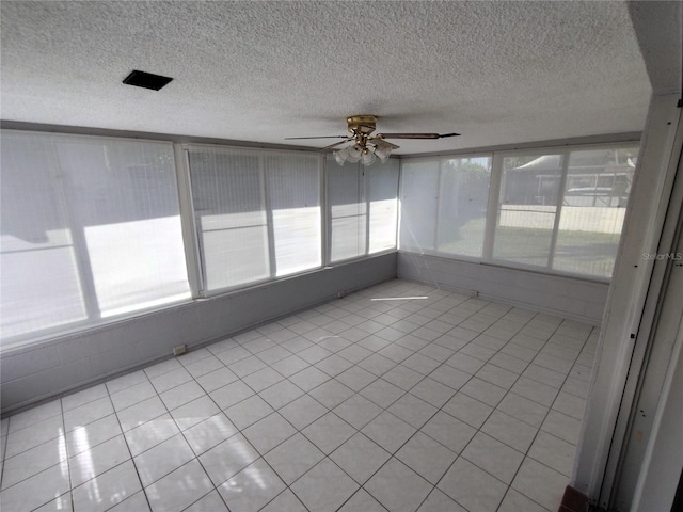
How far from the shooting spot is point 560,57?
4.48ft

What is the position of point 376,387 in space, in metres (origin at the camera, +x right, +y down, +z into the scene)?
(0.33, 1.27, 2.93)

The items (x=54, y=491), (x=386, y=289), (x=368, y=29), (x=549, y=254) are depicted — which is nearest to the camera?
(x=368, y=29)

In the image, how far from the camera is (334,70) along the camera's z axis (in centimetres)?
151

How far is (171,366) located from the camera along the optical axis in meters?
3.30

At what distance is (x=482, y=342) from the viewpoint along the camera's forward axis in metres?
3.74

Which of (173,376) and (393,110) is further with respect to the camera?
(173,376)

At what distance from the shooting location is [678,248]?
49.9 inches

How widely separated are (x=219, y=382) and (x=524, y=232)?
4531 mm

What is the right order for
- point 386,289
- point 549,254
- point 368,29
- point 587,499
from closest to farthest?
point 368,29
point 587,499
point 549,254
point 386,289

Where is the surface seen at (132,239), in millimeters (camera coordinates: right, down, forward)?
(-2118, -168, 3098)

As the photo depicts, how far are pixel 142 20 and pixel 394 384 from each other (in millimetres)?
3061

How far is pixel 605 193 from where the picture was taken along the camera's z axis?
3.81 meters

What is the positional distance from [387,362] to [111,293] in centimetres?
293

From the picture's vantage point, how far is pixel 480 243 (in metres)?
5.07

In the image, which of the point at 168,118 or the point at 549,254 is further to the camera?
the point at 549,254

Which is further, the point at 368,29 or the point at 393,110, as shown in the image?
the point at 393,110

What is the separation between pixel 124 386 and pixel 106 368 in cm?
28

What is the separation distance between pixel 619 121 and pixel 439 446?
3.24 meters

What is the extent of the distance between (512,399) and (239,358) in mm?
2787

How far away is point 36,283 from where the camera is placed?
263 cm

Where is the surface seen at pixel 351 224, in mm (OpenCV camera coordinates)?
(179, -555, 5375)

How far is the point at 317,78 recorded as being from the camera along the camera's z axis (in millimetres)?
1614
